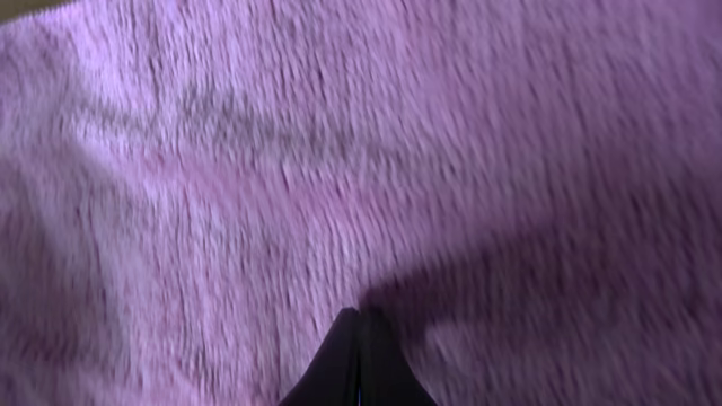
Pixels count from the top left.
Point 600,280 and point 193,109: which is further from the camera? Looking at point 600,280 and point 193,109, the one further back is point 193,109.
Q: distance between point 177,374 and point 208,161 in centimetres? The direct distance between point 177,374 and point 208,161 works out to 6.8 cm.
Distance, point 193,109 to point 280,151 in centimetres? The estimated distance from point 280,151 to point 193,109 is 3.3 cm.
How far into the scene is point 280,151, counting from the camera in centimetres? From the viewpoint of this photo, point 280,151 is 10.2 cm away.
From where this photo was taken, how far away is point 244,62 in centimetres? The z-distance from the camera to point 244,62 is 10.4 cm.
